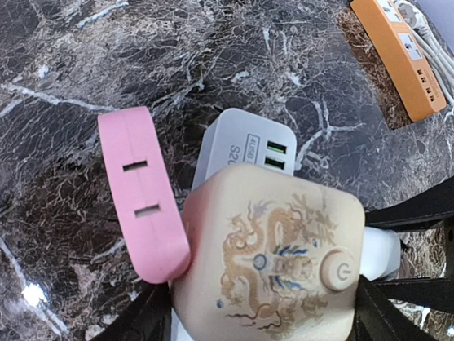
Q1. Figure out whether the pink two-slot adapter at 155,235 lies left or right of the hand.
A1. left

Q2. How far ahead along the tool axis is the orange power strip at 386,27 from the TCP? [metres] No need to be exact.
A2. around 0.23 metres

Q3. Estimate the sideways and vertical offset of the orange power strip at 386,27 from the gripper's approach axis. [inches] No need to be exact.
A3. 6 inches to the right; 4 inches up

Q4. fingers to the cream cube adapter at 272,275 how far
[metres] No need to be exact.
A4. around 0.03 metres

